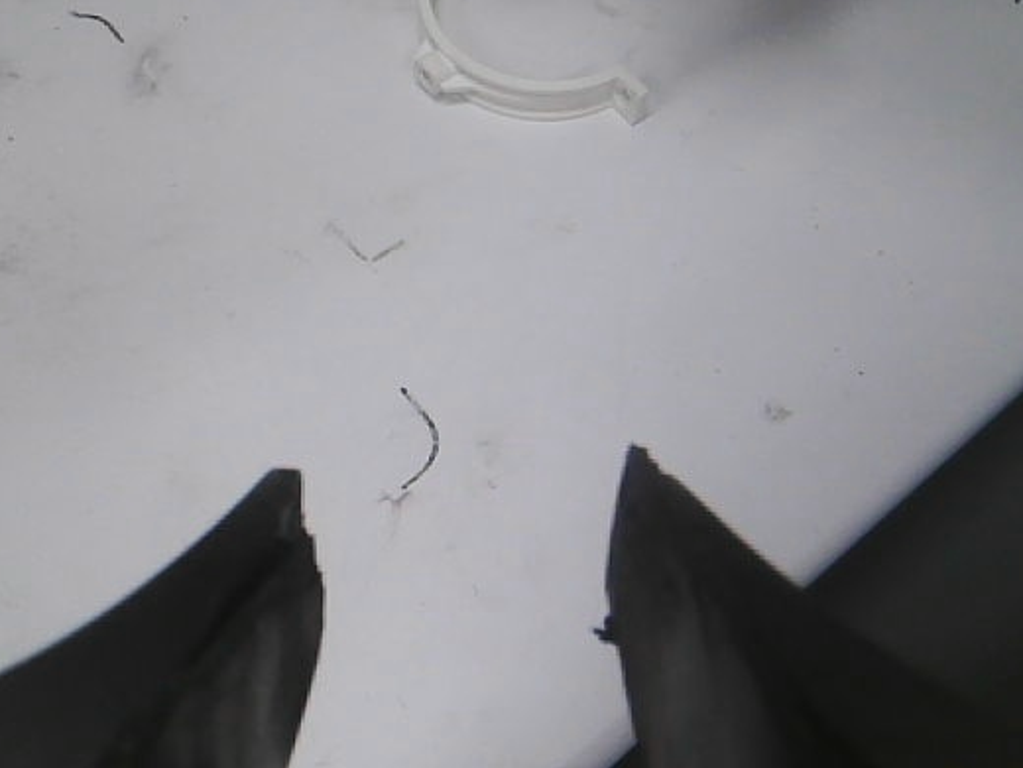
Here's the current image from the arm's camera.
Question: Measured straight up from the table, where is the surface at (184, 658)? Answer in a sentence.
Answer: Measured up from the table, the surface at (184, 658) is at 27.0 cm.

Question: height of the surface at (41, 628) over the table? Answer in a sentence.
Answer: Measured up from the table, the surface at (41, 628) is at 0.0 cm.

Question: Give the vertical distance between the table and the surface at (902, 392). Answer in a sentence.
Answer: The surface at (902, 392) is 0.0 cm above the table.

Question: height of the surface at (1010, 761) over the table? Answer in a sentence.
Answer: Relative to the table, the height of the surface at (1010, 761) is 28.1 cm.

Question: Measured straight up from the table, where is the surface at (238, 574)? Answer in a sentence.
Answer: Measured up from the table, the surface at (238, 574) is at 25.8 cm.

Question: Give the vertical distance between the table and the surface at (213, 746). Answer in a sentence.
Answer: Relative to the table, the height of the surface at (213, 746) is 26.3 cm.

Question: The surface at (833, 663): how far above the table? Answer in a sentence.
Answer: Relative to the table, the height of the surface at (833, 663) is 27.1 cm.

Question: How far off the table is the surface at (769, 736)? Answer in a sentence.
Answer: The surface at (769, 736) is 26.9 cm above the table.

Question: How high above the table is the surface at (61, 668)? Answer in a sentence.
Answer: Measured up from the table, the surface at (61, 668) is at 27.2 cm.

